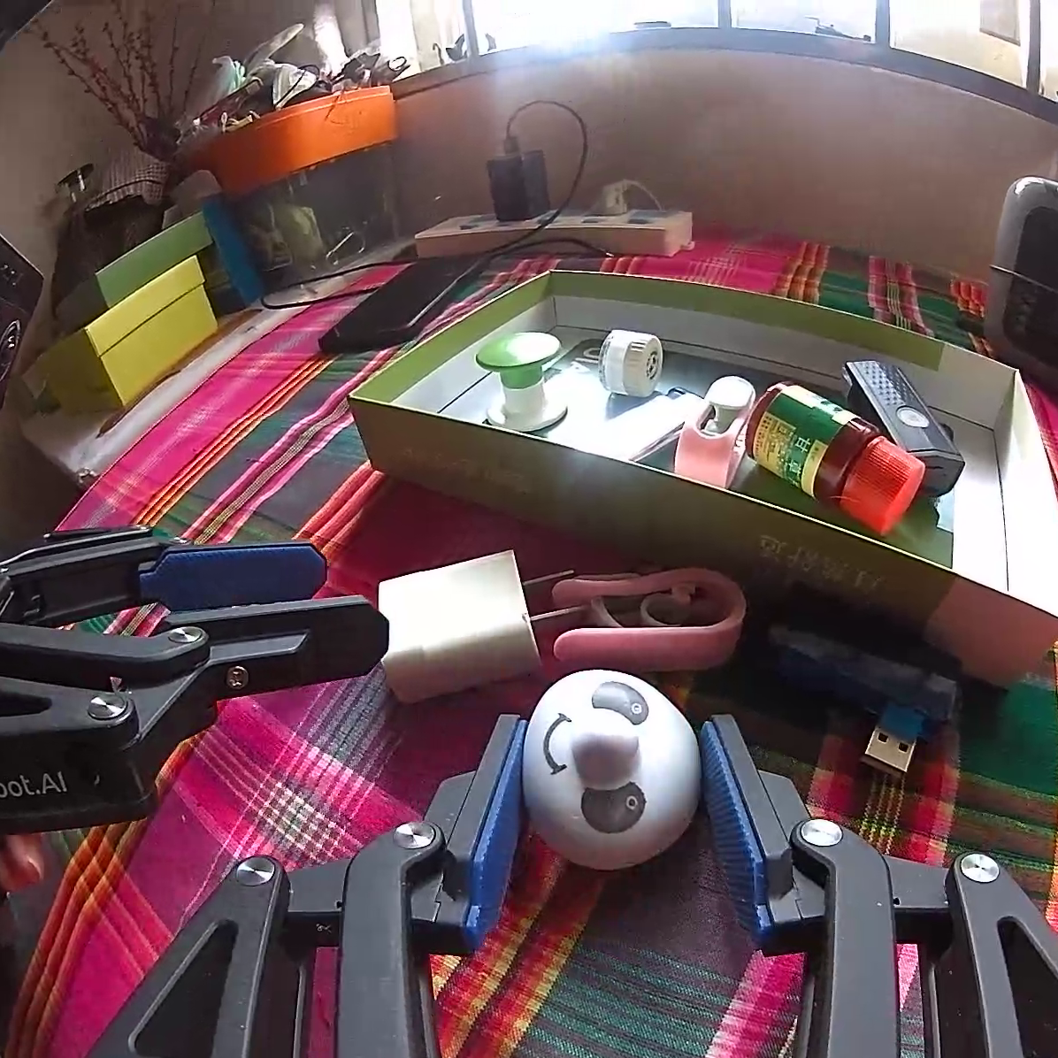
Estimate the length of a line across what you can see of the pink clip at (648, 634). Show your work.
Real span ≈ 2.5 cm
Edge pixels: (647, 575), (650, 671)
Apparent span = √((650 - 647)² + (671 - 575)²) = 96 px
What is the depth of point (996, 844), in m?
0.101
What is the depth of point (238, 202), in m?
0.371
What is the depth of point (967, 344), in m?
0.275
